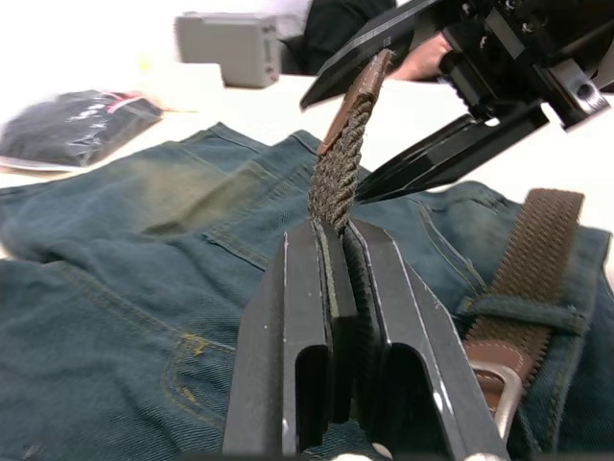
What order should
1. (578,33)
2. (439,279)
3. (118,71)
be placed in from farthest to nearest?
(118,71) > (439,279) > (578,33)

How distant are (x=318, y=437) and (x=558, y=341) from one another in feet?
0.54

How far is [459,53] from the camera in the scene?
155 mm

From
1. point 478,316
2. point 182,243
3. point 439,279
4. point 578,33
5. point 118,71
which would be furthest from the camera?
point 118,71

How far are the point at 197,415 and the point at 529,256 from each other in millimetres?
196

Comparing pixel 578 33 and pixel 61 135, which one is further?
pixel 61 135

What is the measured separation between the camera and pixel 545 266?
0.21m

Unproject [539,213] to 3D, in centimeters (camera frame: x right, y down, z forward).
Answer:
(14.8, -0.8, 23.7)

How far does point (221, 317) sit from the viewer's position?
0.23 metres

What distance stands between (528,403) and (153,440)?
16.6 centimetres

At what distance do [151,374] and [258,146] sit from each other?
321mm

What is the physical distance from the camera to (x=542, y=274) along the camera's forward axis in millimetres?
205

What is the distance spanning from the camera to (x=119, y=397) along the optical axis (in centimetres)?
19.0

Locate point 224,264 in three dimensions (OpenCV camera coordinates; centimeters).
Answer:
(-5.8, 2.7, 27.4)

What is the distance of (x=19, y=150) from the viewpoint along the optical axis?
450 millimetres

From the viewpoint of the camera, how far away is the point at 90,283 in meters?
0.25

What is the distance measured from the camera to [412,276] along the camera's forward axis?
2.67 inches

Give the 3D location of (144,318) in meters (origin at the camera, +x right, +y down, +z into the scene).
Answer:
(-0.096, 0.055, 0.227)

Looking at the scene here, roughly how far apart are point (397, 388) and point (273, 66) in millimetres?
732

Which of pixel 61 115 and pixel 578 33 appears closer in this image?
pixel 578 33

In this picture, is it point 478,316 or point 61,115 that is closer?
point 478,316

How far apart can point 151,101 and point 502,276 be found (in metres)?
0.54

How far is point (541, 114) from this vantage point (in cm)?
14.0
